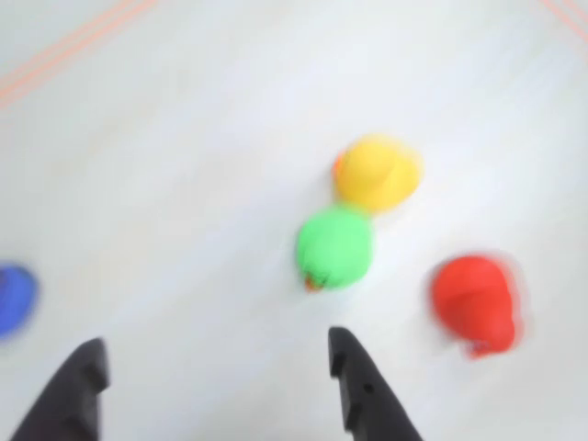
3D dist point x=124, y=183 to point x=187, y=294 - 11.9 centimeters
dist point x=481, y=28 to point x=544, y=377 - 28.6 centimeters
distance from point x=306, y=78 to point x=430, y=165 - 13.0 centimeters
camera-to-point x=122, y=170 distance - 28.8 centimeters
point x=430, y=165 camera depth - 25.8 centimeters
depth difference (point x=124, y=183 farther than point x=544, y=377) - 8.0 centimeters
